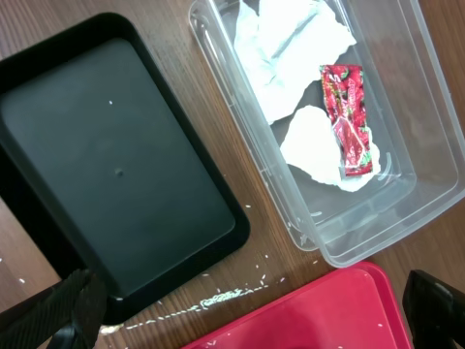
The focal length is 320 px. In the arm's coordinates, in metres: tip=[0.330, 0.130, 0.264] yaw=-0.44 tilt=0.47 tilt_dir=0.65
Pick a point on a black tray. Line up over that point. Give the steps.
Black tray: at (67, 121)
Spot straight below the gripper: (199, 193)
Offset right in the picture ~ -0.138 m
Offset up in the picture ~ 0.078 m
Picture right, in the arm's axes = (cos(yaw), sin(yaw)) = (cos(-0.44), sin(-0.44)) = (0.905, -0.426)
Picture up, in the arm's axes = (-sin(yaw), cos(yaw)) = (0.426, 0.905)
Move = offset right * picture right + offset up * picture up = -0.138 * (0.905, -0.426) + 0.078 * (0.426, 0.905) = (-0.092, 0.129) m
Goal = tip + move = (0.330, 0.130) + (-0.092, 0.129) = (0.238, 0.259) m
Length of the move = sqrt((-0.092)**2 + 0.129**2) = 0.158 m
Lined up before the move (within 0.02 m)? 0.158 >= 0.02, so no
